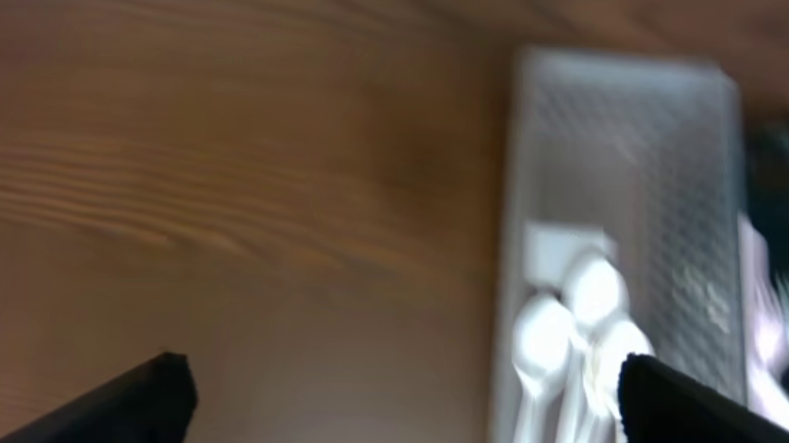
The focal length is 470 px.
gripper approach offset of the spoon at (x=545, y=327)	197 mm
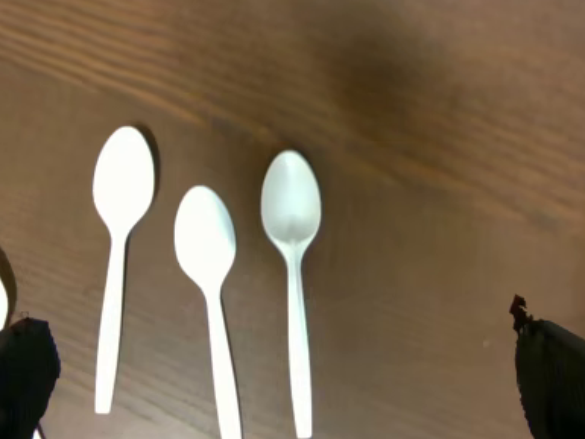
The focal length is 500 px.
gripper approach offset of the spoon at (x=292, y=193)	201 mm
